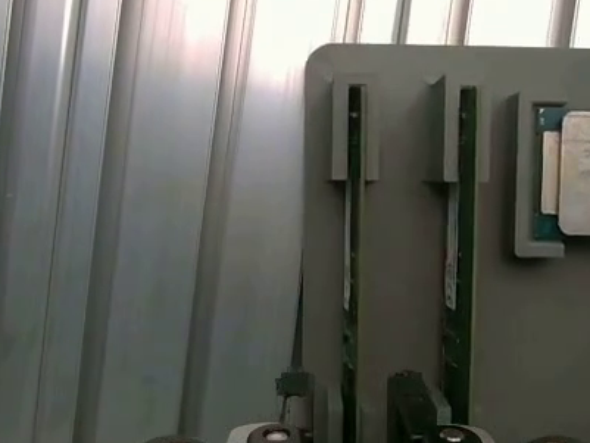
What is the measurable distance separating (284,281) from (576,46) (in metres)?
0.141

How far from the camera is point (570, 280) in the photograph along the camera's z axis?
20.9 cm

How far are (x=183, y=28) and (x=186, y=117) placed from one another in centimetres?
3.3

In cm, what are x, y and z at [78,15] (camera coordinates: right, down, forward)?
(-8.1, -7.7, 21.6)

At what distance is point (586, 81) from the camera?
8.06 inches

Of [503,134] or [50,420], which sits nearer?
[503,134]

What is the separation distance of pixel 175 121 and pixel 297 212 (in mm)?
57

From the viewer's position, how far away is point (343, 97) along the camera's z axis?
18.7cm

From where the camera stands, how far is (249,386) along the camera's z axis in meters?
0.222

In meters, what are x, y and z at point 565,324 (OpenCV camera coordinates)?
(0.100, 0.038, 0.210)

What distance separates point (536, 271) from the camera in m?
0.209

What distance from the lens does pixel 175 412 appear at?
22.4 centimetres

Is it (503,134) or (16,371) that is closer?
(503,134)

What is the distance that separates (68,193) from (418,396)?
153 mm

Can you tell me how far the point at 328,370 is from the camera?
212 mm

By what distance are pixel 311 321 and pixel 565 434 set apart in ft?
0.344

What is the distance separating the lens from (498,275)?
8.25 inches

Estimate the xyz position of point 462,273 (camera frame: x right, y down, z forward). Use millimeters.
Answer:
(55, 17, 190)

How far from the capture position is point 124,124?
21.8cm

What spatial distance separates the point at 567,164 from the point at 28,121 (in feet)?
0.641
